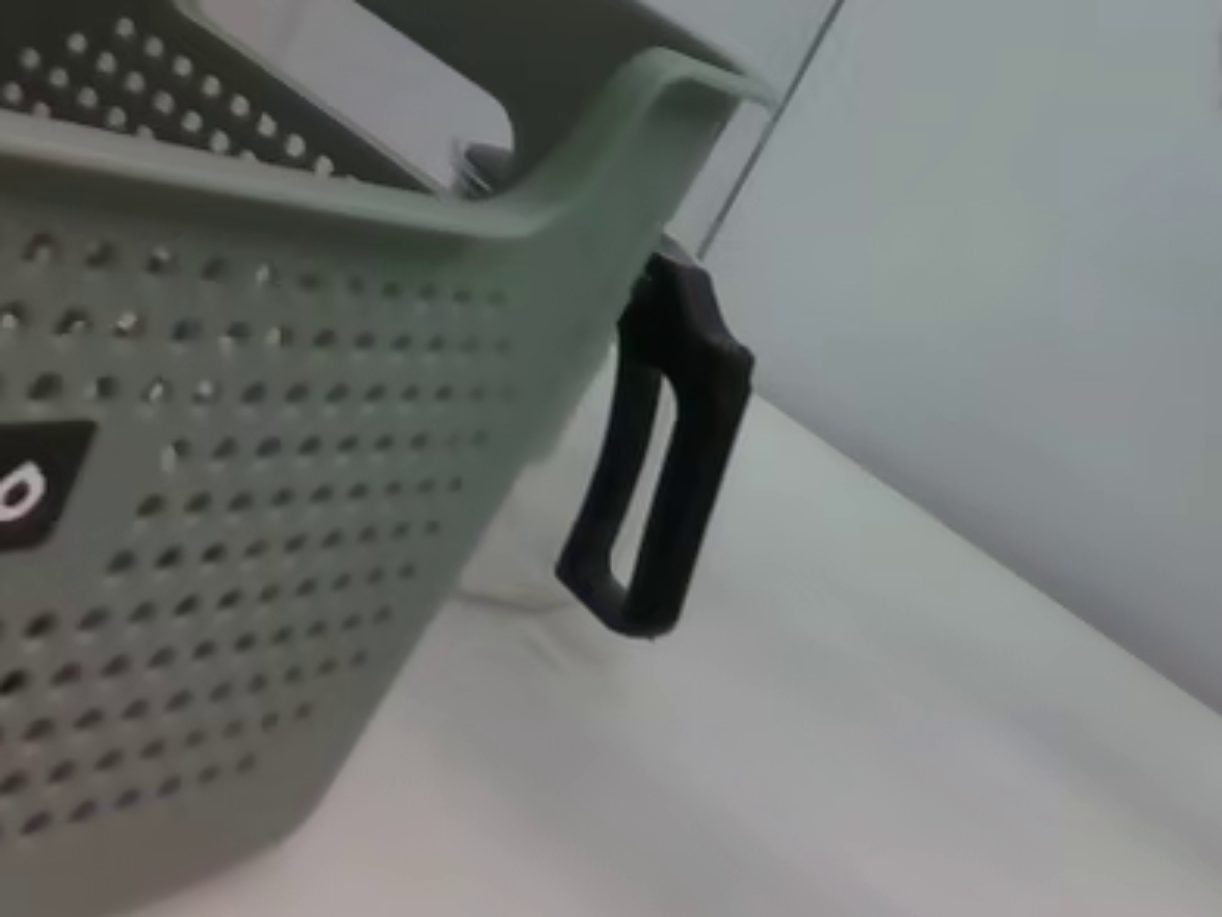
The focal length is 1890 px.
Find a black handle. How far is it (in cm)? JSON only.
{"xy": [678, 335], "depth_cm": 54.8}
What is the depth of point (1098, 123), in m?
0.934
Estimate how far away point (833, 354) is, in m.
0.992
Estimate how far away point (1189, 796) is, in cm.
75.8
